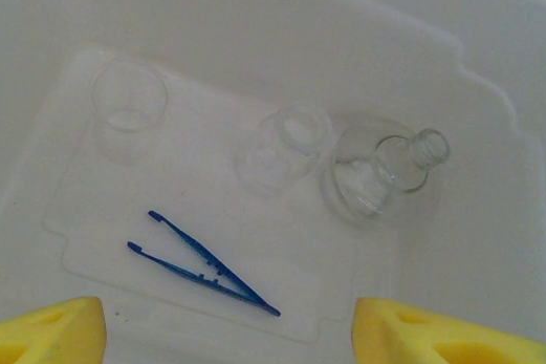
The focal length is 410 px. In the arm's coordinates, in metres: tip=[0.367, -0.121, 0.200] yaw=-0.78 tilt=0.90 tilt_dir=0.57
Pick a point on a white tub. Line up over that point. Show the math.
White tub: at (483, 49)
Going straight down, the gripper lands at: (149, 338)
Offset right in the image ≈ 0.161 m
Offset up in the image ≈ 0.145 m
Image right, in the arm's axes = (cos(yaw), sin(yaw)) = (cos(-0.78), sin(-0.78)) = (0.711, -0.703)
Image up, in the arm's axes = (-sin(yaw), cos(yaw)) = (0.703, 0.711)
Move = offset right · image right + offset up · image up = 0.161 · (0.711, -0.703) + 0.145 · (0.703, 0.711) = (0.216, -0.010) m
New position = tip + move = (0.367, -0.121) + (0.216, -0.010) = (0.583, -0.131) m
Length of the move = √(0.216² + (-0.010)²) = 0.216 m
Lined up before the move (within 0.02 m)? 0.216 ≥ 0.02, so no
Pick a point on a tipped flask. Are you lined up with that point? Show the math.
Tipped flask: at (384, 175)
Going straight down, the gripper lands at: (149, 338)
Offset right in the image ≈ 0.151 m
Offset up in the image ≈ 0.105 m
Image right, in the arm's axes = (cos(yaw), sin(yaw)) = (cos(-0.78), sin(-0.78)) = (0.711, -0.703)
Image up, in the arm's axes = (-sin(yaw), cos(yaw)) = (0.703, 0.711)
Move = offset right · image right + offset up · image up = 0.151 · (0.711, -0.703) + 0.105 · (0.703, 0.711) = (0.181, -0.031) m
New position = tip + move = (0.367, -0.121) + (0.181, -0.031) = (0.548, -0.152) m
Length of the move = √(0.181² + (-0.031)²) = 0.184 m
Lined up (within 0.02 m)? 0.184 ≥ 0.02, so no
